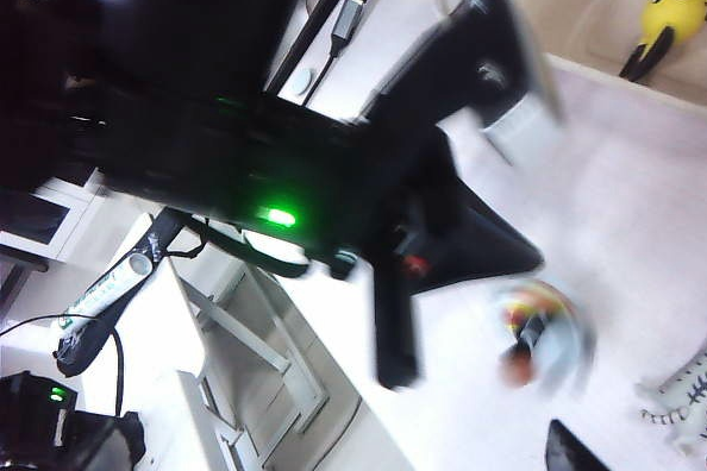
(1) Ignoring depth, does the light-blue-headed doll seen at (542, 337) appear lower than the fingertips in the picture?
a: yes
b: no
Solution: b
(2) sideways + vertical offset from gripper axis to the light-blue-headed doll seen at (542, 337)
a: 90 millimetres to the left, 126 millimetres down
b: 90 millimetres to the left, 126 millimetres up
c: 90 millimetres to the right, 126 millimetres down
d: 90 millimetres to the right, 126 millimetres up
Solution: c
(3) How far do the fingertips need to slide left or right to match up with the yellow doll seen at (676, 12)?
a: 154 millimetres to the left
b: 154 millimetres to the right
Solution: b
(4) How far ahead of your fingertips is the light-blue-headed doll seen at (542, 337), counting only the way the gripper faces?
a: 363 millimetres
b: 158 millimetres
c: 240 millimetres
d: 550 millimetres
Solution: b
